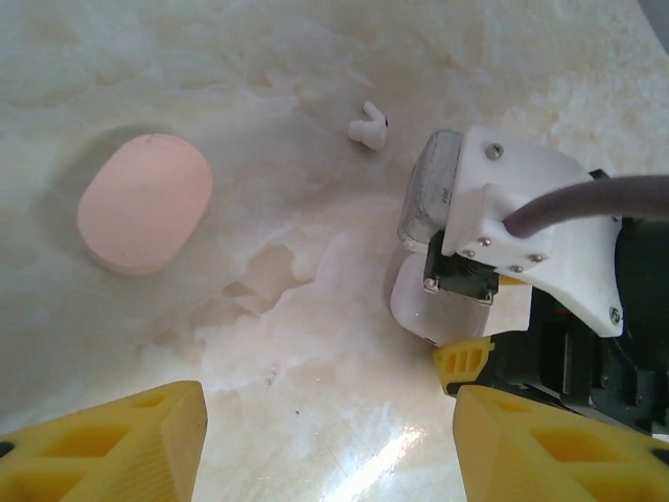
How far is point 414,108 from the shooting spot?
0.897ft

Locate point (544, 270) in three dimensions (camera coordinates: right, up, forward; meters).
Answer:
(0.067, -0.005, 0.127)

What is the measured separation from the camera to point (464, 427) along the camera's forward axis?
85mm

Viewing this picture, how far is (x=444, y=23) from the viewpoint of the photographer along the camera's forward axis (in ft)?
1.025

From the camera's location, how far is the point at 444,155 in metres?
0.135

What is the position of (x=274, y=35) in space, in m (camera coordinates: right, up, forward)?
(-0.031, 0.127, 0.237)

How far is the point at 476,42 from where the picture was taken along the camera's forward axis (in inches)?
12.75

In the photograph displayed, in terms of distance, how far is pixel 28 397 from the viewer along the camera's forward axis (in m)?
0.148

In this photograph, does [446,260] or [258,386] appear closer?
[446,260]

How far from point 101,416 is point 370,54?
0.855 ft

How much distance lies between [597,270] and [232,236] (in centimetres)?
14.9

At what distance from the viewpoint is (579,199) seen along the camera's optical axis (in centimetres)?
8.9

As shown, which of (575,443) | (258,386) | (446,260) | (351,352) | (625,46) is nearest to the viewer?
(575,443)

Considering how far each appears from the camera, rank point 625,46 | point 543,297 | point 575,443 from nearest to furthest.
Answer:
1. point 575,443
2. point 543,297
3. point 625,46

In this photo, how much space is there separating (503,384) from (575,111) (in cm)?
31.1

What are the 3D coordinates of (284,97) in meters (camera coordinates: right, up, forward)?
(-0.024, 0.088, 0.230)

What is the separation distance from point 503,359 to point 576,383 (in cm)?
2.8

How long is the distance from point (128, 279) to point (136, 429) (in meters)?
0.115

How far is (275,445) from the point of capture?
0.182m

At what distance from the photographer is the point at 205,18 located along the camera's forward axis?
0.219m

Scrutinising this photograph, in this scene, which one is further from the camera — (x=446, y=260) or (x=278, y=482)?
(x=278, y=482)

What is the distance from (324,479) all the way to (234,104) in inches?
7.47
